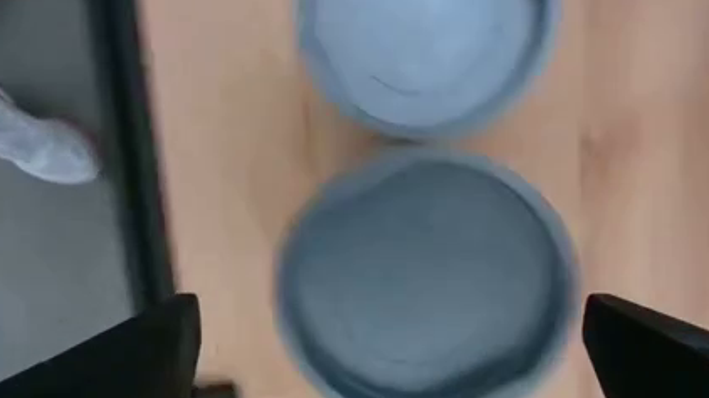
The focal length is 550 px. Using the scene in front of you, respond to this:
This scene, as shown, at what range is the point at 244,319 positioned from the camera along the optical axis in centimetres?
20.5

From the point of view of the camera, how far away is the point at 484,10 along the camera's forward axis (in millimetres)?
135

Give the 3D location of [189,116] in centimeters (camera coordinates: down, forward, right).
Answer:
(-2.9, 19.5, -5.9)

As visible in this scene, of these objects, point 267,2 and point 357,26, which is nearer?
point 357,26

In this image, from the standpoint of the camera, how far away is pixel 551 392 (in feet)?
0.669

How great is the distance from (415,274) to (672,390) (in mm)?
53

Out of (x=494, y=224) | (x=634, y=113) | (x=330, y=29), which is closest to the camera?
(x=494, y=224)

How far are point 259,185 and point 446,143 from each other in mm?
68

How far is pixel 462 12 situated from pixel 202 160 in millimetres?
107

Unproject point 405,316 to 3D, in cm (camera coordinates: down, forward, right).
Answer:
(2.6, 12.1, 1.1)

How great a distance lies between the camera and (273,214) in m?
0.199

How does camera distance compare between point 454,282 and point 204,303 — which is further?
point 204,303

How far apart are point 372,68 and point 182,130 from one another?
0.088m

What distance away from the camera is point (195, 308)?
0.102 meters

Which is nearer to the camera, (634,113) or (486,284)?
(486,284)

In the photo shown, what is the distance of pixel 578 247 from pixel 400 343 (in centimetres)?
10.3

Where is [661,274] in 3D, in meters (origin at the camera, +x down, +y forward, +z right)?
(0.027, 0.195, 0.110)

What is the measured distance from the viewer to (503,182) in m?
0.115

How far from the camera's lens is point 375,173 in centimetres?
11.5

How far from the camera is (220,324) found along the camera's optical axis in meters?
0.206

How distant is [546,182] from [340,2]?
0.099 m

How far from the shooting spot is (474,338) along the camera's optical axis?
0.120m

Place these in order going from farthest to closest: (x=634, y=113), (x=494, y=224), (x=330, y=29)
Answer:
1. (x=634, y=113)
2. (x=330, y=29)
3. (x=494, y=224)
